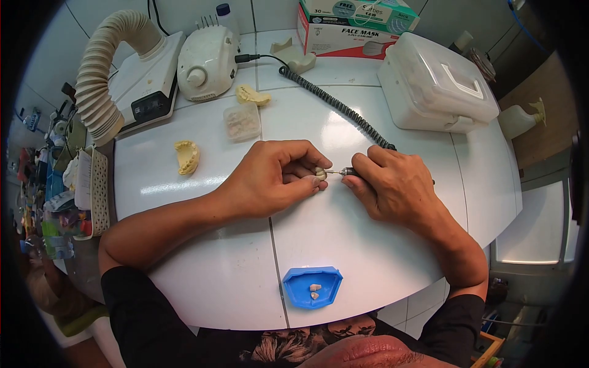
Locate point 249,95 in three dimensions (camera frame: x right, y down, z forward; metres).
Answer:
(-0.077, -0.136, 0.282)

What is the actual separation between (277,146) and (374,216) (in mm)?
156

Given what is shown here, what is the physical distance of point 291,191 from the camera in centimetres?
21.3

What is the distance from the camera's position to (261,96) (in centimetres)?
27.7

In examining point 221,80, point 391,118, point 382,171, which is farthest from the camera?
point 391,118

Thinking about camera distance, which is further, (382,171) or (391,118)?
(391,118)

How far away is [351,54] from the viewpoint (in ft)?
1.037

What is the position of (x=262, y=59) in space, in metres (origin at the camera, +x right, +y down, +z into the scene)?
(-0.068, -0.236, 0.318)

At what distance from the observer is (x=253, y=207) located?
197 mm

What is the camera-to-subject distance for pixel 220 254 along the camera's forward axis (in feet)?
0.815

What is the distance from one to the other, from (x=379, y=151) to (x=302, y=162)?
0.355 feet

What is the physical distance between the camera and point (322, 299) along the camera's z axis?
23.8cm

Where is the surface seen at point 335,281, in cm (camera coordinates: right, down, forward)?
(5.7, 15.2, 24.3)

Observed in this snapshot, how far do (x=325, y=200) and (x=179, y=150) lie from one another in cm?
24.1

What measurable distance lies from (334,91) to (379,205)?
8.35 inches

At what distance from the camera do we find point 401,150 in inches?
12.07

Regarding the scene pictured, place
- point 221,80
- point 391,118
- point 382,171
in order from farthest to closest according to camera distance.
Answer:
1. point 391,118
2. point 221,80
3. point 382,171

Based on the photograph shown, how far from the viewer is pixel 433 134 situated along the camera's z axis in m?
0.313

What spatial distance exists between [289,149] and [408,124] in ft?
0.735

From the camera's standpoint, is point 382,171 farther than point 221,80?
No

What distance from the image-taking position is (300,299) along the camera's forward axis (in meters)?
0.236

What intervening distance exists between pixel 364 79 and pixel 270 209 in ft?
0.995
